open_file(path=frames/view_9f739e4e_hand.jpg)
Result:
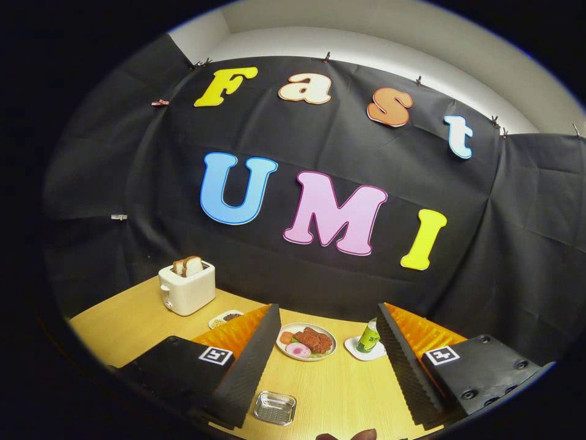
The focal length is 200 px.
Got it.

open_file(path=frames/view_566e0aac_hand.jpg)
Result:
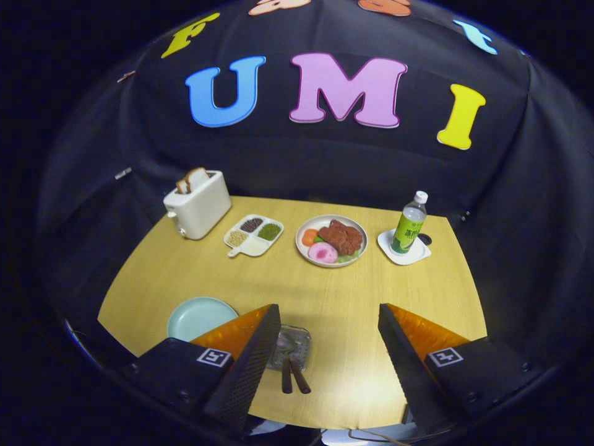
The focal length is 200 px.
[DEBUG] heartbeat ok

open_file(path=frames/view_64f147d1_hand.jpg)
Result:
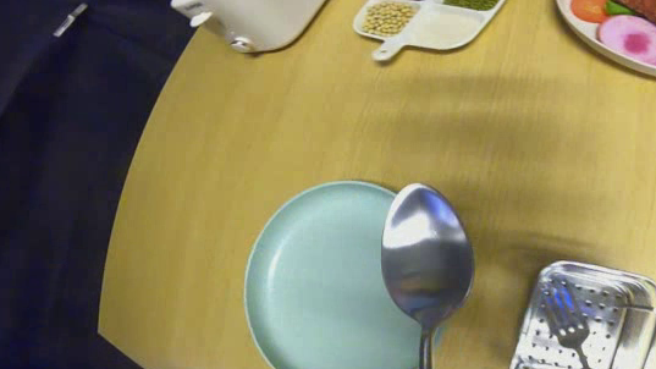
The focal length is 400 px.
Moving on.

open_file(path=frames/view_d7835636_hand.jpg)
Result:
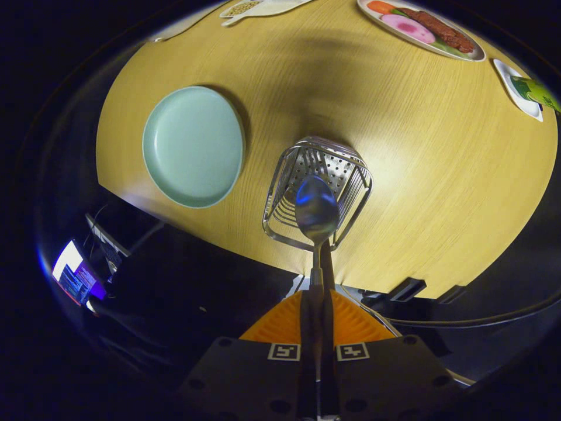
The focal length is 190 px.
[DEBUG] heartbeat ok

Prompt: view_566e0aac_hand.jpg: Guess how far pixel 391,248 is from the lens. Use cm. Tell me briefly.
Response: 51.7cm from the camera.

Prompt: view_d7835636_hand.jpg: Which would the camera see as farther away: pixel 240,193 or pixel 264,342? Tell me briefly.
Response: Pixel 240,193.

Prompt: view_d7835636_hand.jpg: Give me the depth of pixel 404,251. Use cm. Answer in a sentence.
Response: It's about 26.1cm away.

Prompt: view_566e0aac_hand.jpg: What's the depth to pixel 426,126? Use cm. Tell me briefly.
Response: Maybe 47.4cm.

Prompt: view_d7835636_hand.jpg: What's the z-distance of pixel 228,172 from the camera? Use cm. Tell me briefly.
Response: 26.3cm or so.

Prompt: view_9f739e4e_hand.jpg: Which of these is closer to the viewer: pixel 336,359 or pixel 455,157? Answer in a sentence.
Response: Pretty sure it's pixel 336,359.

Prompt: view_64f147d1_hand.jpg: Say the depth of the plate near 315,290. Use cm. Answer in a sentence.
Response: That's 36.3cm.

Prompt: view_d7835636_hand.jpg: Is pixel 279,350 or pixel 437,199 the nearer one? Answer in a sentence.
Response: The nearer one is pixel 279,350.

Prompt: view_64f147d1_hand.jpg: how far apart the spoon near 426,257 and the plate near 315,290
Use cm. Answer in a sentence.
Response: That's roughly 23.0cm.

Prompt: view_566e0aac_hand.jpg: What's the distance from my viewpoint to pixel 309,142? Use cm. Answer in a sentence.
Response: Its depth is about 62.1cm.

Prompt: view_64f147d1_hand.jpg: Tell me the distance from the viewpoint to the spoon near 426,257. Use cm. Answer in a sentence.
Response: It's about 15.3cm away.

